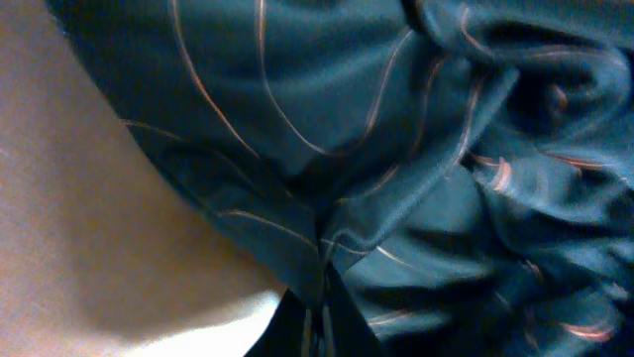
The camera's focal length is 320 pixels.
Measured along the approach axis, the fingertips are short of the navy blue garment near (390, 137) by 2.3 centimeters.
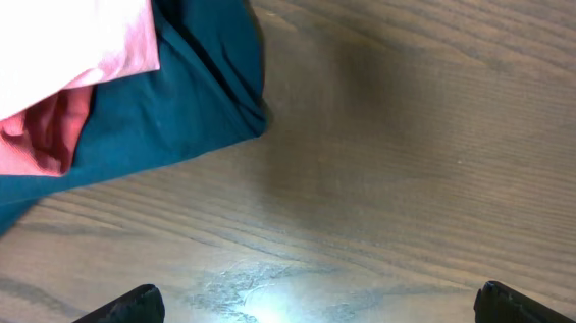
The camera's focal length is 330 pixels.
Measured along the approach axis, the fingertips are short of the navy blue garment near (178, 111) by 13.7 centimeters.
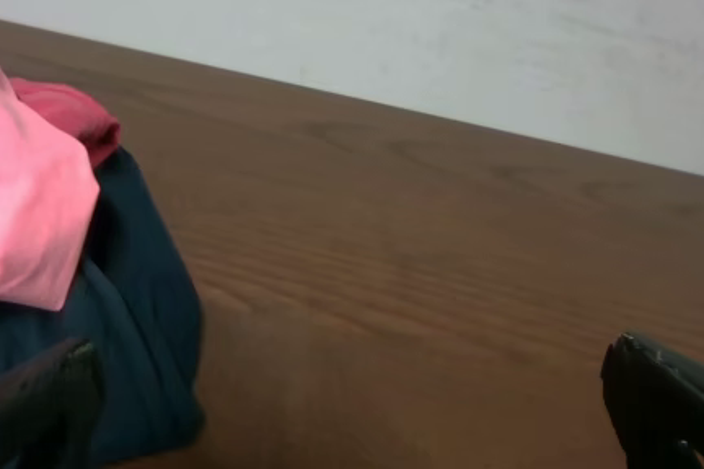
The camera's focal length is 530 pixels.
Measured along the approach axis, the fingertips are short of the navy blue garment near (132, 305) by 12.9 centimeters.
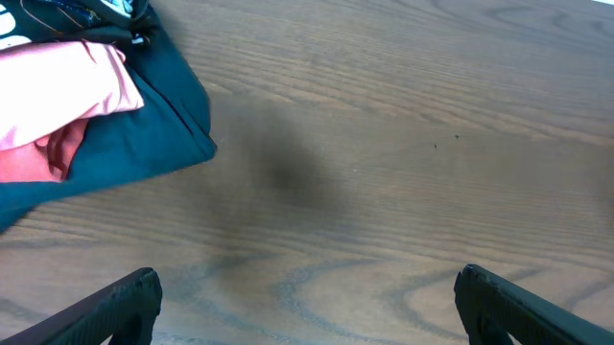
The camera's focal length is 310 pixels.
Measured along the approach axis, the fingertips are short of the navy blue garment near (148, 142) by 18.9 centimeters.
